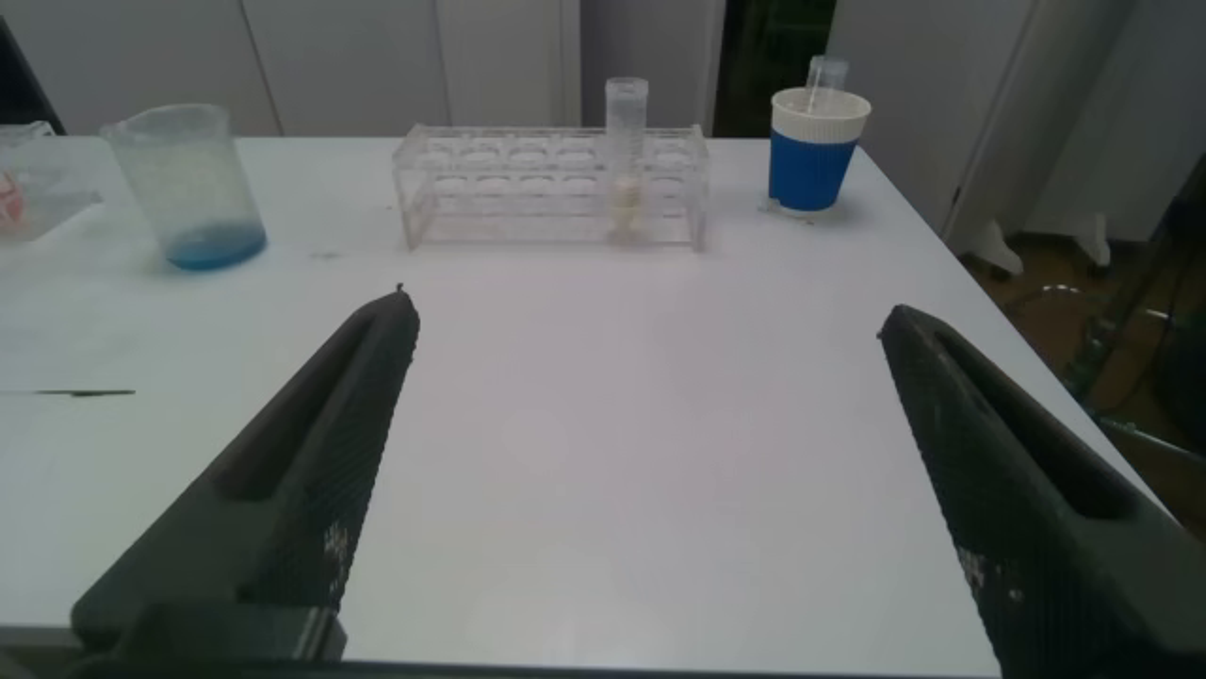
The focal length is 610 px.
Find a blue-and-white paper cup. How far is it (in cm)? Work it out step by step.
Pixel: (814, 138)
Edges: (772, 149), (853, 151)
Apparent size = √((853 - 772)² + (151 - 149)²) = 81 px
Actual size ≈ 6.3 cm
Depth = focal length × actual size / apparent size = 610 × 6.3 / 81 = 47.4 cm
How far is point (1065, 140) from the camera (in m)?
1.653
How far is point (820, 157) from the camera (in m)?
0.490
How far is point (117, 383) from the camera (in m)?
0.365
